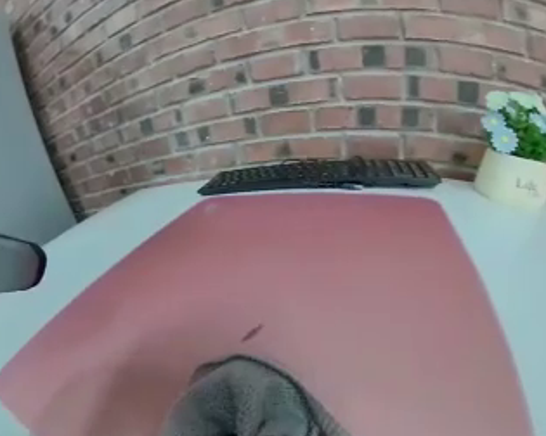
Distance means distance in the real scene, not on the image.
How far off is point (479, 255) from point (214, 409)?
0.933 feet

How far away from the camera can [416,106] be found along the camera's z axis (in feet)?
1.649

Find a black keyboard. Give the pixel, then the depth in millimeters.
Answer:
(319,175), 474 millimeters

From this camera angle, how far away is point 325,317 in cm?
17.6

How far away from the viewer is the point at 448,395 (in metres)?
0.108

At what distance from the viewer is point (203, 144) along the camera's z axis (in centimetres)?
66.8

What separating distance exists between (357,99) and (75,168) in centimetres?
90.2

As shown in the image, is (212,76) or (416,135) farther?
(212,76)

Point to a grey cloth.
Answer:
(241, 397)

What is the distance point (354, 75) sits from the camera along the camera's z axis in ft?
1.701

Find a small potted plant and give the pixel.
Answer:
[519,142]

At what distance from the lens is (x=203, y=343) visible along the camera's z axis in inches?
6.44

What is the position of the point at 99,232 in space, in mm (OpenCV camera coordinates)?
(-330, 10, 451)

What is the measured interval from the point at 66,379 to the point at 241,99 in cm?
60.6

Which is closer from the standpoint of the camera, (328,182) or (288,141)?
(328,182)

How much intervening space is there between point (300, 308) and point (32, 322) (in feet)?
0.978

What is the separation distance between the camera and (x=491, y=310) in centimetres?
16.3

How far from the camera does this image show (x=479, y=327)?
0.491 feet

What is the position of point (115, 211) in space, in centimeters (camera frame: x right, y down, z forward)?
(-37.3, -3.3, 58.0)

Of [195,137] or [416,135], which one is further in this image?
[195,137]
